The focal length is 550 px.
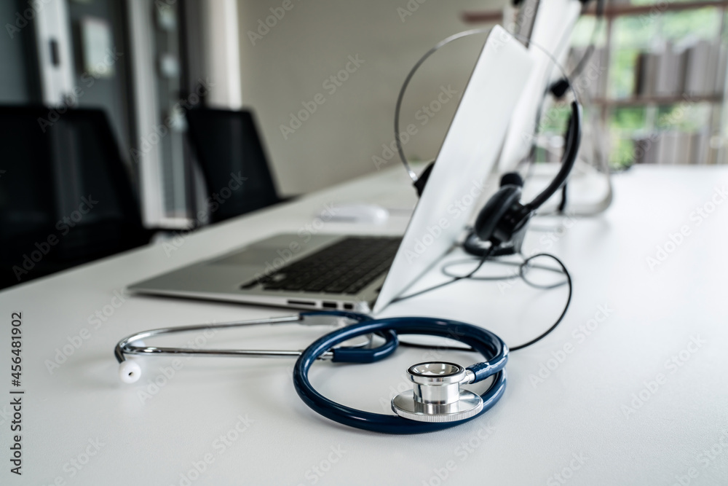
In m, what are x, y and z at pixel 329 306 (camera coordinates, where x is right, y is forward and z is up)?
(-0.04, 0.56, -0.06)

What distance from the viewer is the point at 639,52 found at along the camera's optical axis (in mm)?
3072

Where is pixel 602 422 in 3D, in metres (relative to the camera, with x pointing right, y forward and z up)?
(0.15, 0.35, -0.11)

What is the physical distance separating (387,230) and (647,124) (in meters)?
2.80

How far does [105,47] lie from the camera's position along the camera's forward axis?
343 centimetres

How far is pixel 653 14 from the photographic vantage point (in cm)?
305

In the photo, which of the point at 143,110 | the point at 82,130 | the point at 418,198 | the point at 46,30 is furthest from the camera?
the point at 143,110

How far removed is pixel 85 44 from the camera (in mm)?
3246

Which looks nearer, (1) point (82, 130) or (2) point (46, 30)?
(1) point (82, 130)

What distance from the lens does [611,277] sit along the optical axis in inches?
27.2

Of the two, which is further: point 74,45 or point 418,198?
point 74,45

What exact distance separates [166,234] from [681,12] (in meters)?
3.08

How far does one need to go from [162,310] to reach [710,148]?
3396mm

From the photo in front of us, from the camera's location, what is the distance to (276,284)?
2.05ft

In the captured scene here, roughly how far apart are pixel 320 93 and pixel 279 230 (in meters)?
3.16

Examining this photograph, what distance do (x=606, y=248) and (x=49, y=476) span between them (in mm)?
788

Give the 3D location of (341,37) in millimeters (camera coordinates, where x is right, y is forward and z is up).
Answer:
(-159, 3891, 1465)

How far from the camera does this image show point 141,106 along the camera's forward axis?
3.67m

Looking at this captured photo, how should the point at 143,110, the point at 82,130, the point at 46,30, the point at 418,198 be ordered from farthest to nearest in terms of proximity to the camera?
the point at 143,110 → the point at 46,30 → the point at 82,130 → the point at 418,198

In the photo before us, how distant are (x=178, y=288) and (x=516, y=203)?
1.31ft

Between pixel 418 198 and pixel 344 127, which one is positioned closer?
pixel 418 198

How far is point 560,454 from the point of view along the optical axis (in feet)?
1.02

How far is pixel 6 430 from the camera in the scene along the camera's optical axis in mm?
347
